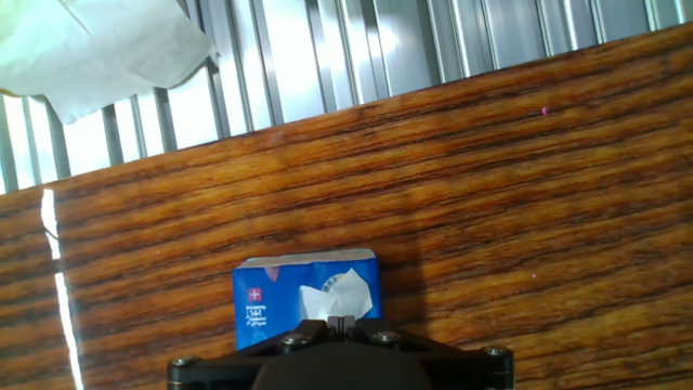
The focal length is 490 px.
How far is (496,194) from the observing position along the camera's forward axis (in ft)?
1.15

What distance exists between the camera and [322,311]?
0.30m

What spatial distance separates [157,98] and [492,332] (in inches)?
11.58

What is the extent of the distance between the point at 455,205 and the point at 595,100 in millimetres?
125

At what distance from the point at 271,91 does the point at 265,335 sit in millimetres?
171

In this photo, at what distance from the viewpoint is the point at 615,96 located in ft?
1.16

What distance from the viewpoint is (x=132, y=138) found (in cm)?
35.7

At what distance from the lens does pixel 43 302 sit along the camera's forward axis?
354 millimetres

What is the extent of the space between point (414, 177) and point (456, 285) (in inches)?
3.27

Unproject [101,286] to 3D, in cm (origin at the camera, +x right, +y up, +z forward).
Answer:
(-17.9, -6.9, 35.4)

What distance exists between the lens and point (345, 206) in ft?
1.16

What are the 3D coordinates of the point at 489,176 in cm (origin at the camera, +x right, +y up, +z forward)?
(10.1, 1.1, 35.2)

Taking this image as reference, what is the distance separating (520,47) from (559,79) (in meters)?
0.04

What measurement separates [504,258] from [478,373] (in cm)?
24.0

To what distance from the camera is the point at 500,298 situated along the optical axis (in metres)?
0.35

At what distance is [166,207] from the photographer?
0.35 m

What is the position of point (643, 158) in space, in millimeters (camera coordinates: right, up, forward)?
(210, 23, 351)

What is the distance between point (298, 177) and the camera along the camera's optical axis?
0.35m
